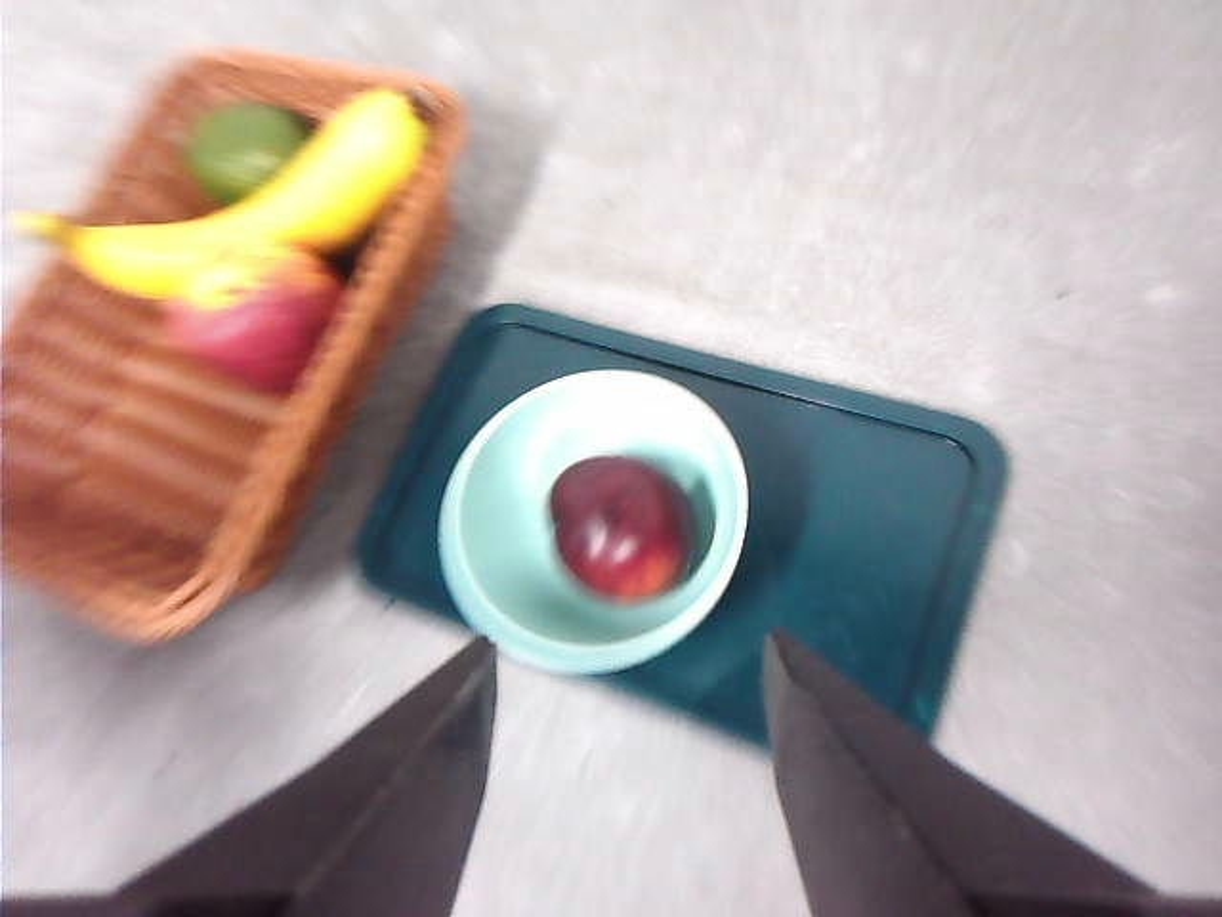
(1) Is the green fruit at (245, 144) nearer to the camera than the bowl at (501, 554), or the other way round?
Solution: The bowl sits closer.
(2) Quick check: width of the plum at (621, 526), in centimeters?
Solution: Looks like 5.5 cm.
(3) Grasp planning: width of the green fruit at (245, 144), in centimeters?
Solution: Something like 5.6 cm.
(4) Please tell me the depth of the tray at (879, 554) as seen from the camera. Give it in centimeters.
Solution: I'd estimate 36.0 cm.
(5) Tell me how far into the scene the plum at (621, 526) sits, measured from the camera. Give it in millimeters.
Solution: I'd say 330 mm.
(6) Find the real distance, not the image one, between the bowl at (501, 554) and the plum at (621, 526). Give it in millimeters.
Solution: I'd say 62 mm.
